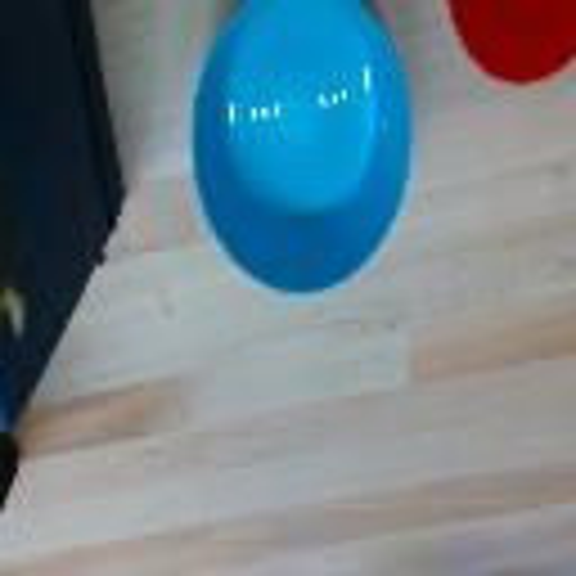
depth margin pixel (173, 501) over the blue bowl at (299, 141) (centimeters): 11.0
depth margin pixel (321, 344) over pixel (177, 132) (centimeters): 5.8
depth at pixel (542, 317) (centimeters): 38.9
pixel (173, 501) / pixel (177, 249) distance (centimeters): 17.0
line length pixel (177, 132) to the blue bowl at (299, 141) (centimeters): 7.3
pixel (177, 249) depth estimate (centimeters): 36.0
